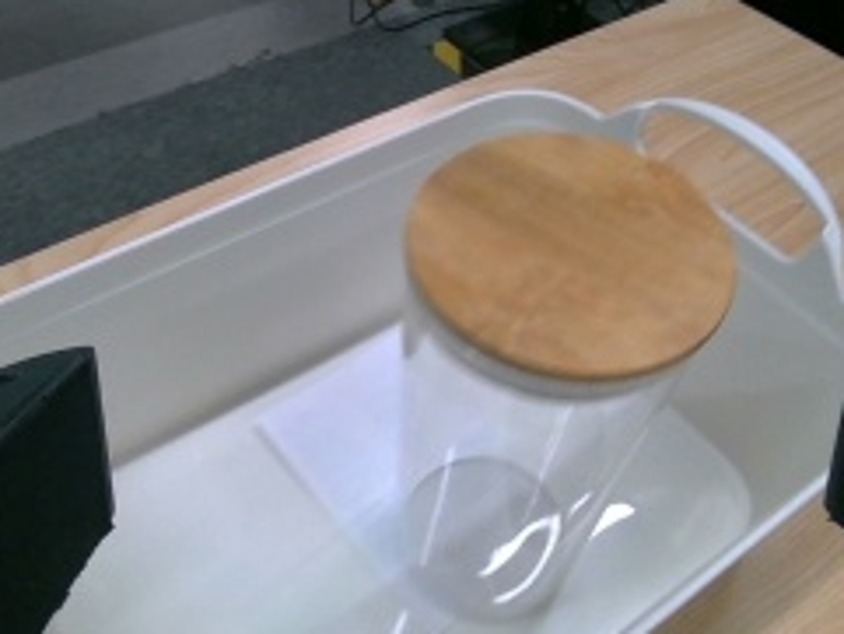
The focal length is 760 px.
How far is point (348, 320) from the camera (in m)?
0.321
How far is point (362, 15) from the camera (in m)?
1.581
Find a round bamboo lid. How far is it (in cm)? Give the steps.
Position in the image: (569, 243)
Opposite edges: (407, 257), (733, 257)
Size in pixels = 733 − 407 = 326 px
Physical size ≈ 6.7 cm
Distance = focal length × physical size ÷ size in pixels = 760 × 6.7 ÷ 326 = 15.6 cm
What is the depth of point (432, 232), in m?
0.158
